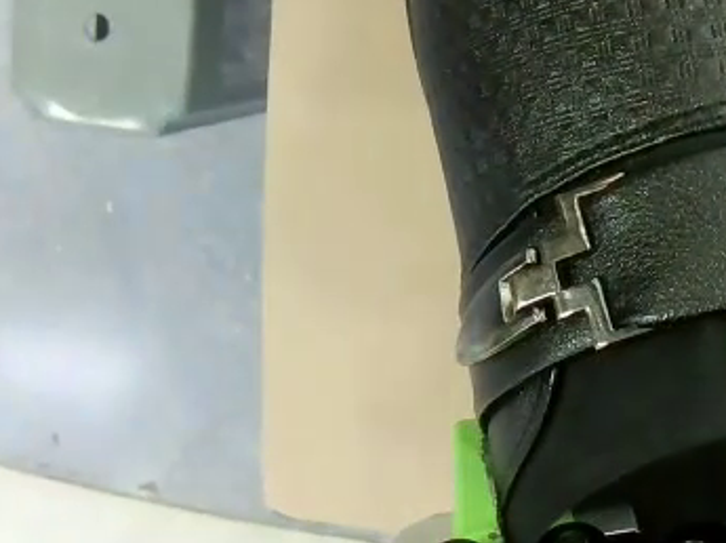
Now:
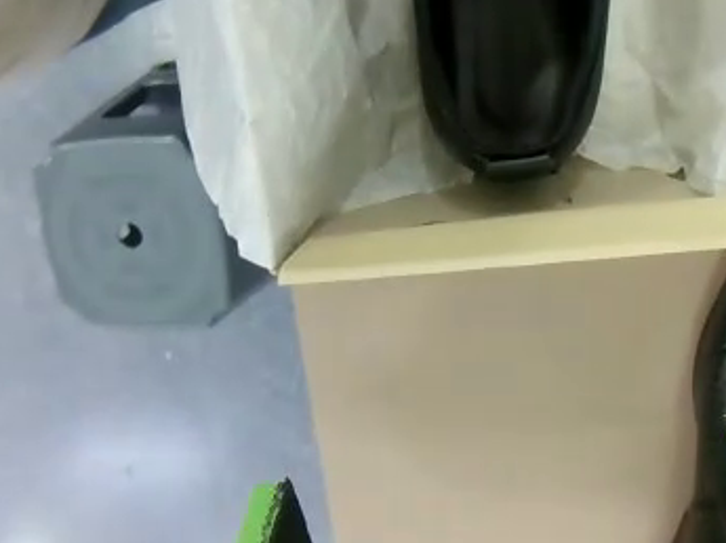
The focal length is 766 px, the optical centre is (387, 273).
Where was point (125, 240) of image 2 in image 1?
[91, 33]
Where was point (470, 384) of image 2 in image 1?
hidden
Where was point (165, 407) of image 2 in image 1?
[97, 263]
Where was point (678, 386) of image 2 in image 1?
hidden
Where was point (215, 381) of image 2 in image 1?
[154, 242]
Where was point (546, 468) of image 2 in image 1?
hidden
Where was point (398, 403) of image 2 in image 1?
[366, 52]
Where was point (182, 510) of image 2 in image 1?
[95, 380]
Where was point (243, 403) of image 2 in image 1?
[178, 269]
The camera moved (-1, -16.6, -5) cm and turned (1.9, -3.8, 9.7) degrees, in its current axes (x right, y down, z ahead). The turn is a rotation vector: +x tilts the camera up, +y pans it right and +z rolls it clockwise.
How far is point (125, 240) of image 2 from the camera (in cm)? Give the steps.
Same point in image 1: (91, 33)
Lens distortion: too large to triangulate
Estimated depth ~ 95.5 cm
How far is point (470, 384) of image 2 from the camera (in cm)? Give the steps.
Same point in image 1: hidden, so can't triangulate
Estimated depth ~ 40.7 cm
